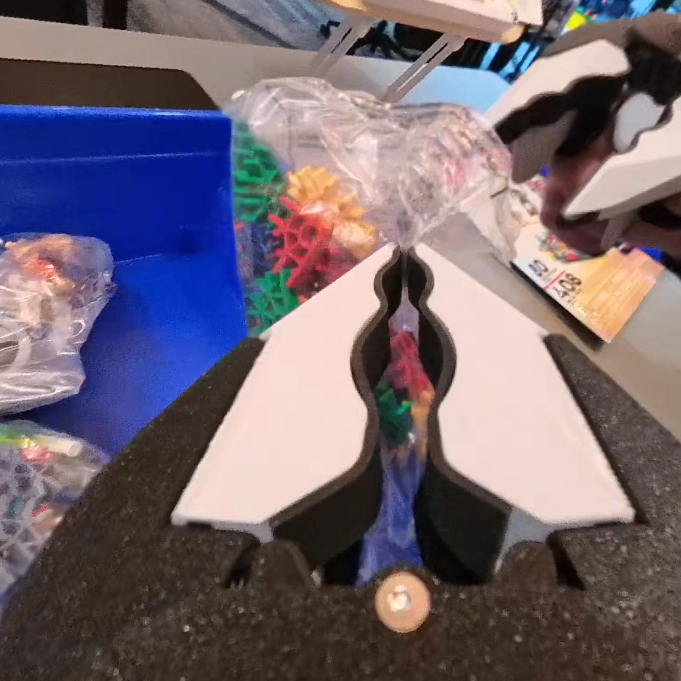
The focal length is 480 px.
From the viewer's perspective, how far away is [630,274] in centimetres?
52.7

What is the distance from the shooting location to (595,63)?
0.18 meters

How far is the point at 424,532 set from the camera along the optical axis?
235mm

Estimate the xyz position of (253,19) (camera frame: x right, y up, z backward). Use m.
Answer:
(-0.506, 1.957, -2.815)

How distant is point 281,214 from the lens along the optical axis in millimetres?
154

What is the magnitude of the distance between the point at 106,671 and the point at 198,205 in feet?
0.99

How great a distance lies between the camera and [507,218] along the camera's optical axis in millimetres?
148

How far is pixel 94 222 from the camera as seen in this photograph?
0.953ft

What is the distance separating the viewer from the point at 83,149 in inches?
10.05

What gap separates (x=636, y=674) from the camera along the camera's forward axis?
45 millimetres

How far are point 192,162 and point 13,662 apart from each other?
0.918 feet

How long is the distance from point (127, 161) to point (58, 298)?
9.2cm

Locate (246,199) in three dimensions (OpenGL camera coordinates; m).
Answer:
(-0.030, 0.049, -0.163)

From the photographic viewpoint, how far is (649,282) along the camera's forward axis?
0.53 m

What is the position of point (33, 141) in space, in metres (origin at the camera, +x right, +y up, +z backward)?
(-0.140, 0.096, -0.240)
